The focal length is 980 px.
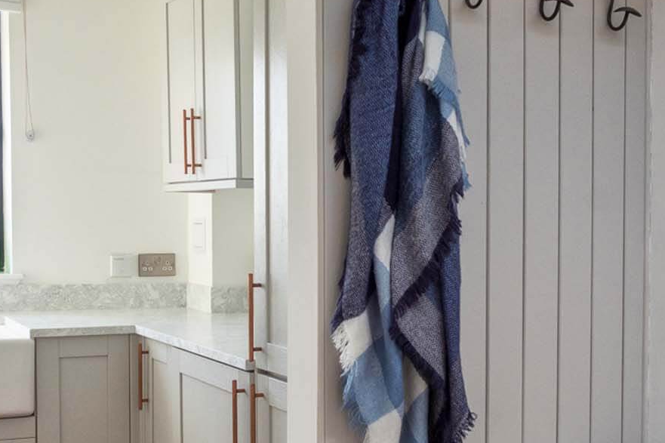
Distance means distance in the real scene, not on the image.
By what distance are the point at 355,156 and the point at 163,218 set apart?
2.35 metres

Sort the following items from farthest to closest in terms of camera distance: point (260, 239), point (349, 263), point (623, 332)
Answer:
point (260, 239) → point (623, 332) → point (349, 263)

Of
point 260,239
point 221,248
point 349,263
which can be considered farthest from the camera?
point 221,248

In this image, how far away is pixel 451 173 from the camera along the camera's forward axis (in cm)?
164

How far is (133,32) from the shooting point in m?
3.85

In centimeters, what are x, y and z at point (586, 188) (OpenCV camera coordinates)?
(51, -7, 194)

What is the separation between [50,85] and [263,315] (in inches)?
69.5

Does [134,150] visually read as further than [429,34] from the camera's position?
Yes

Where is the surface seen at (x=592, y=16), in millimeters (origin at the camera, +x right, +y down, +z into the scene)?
(517, -406, 1954)

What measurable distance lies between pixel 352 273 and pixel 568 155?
1.84 feet

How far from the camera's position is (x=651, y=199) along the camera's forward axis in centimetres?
201

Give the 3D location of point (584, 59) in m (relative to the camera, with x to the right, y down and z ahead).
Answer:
(0.50, -0.32, 1.94)

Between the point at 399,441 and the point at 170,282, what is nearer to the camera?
the point at 399,441

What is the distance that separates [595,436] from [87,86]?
8.24ft

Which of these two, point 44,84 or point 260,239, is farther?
point 44,84

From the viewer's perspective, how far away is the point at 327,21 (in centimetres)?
171

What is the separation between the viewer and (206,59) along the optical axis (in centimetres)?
318

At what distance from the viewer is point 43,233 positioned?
3.69m

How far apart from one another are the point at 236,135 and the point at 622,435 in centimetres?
149

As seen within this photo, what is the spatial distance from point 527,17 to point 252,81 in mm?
1238

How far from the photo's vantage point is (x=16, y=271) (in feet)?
12.0

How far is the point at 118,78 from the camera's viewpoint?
12.5 ft

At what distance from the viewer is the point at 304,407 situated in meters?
1.74
